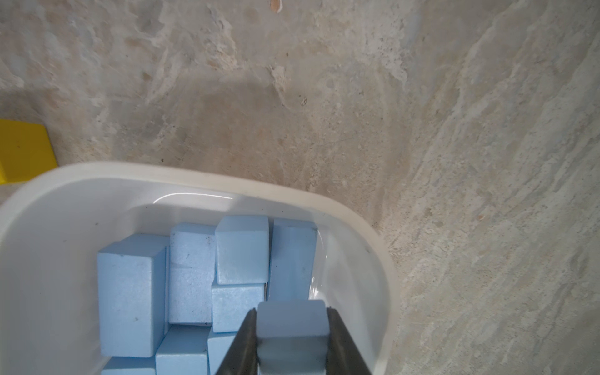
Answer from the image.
- range to the spot at x=171, y=276: 5.2 in
- depth to the spot at x=142, y=356: 5.0 in
- the spot at x=307, y=87 depth (from camera): 5.4 in
- Euclidean distance the spot at x=142, y=356 to the spot at x=171, y=276: 1.8 in
- the spot at x=395, y=54 depth from viewpoint: 5.5 in
- closer: the spot at x=234, y=53 or the spot at x=503, y=204: the spot at x=234, y=53
- the spot at x=179, y=158 distance to camera: 5.5 in
